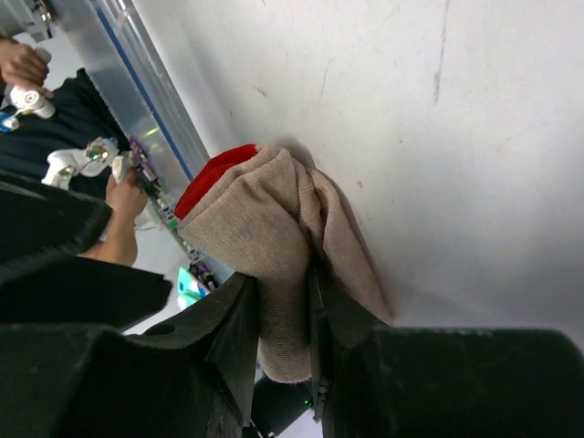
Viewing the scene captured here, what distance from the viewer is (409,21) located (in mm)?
62

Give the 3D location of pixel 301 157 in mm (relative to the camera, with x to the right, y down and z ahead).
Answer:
(1, -21, 127)

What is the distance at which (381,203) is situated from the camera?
10.1 centimetres

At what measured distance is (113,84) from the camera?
42.7 cm

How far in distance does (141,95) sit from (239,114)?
16.6 centimetres

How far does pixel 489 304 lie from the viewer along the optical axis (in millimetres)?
86

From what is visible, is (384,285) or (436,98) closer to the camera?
(436,98)

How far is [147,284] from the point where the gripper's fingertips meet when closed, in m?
0.059

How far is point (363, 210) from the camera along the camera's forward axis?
0.111 meters

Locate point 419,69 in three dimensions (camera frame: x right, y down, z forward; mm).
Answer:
(22, -27, 66)

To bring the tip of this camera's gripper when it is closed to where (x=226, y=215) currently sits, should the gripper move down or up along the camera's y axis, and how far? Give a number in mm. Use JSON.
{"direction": "up", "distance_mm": 19}

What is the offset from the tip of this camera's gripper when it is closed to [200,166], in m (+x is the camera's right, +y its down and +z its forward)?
(-0.070, -0.057, 0.122)

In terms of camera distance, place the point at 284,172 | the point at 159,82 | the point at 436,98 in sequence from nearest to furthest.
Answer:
1. the point at 436,98
2. the point at 284,172
3. the point at 159,82

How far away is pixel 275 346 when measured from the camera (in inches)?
5.15

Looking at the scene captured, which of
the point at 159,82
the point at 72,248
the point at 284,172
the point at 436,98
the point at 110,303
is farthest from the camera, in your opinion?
the point at 159,82

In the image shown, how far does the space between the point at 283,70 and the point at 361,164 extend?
3.6 centimetres

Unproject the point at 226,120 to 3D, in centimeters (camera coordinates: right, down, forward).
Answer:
(-3.5, -4.6, 17.1)

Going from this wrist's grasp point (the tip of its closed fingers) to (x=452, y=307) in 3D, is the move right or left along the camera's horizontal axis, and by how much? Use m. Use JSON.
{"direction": "right", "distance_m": 0.048}

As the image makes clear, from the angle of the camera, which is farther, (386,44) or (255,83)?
(255,83)

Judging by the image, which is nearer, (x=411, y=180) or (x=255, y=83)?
(x=411, y=180)

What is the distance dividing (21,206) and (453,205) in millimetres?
105

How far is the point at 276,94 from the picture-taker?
117mm

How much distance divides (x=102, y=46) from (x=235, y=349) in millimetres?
361

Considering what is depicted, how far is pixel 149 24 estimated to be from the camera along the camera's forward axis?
189 millimetres

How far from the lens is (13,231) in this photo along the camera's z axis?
0.087 meters

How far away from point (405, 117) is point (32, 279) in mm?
159

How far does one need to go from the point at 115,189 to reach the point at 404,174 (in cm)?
92.3
